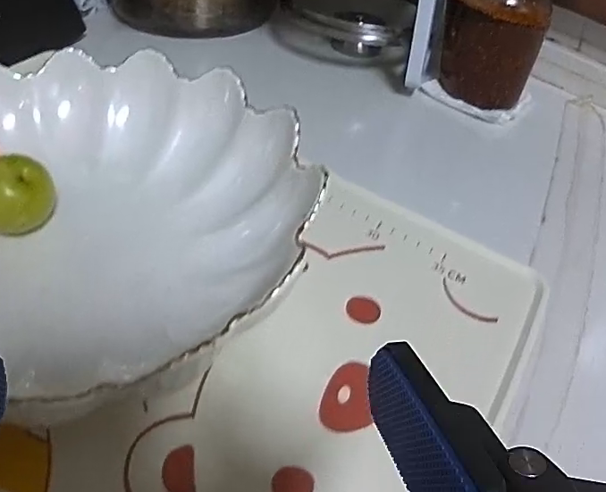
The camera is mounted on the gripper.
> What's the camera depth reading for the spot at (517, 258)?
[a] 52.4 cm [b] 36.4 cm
b
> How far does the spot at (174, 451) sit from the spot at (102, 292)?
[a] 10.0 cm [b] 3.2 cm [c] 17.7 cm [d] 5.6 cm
a
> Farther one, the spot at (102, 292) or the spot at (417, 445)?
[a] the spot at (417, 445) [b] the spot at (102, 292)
b
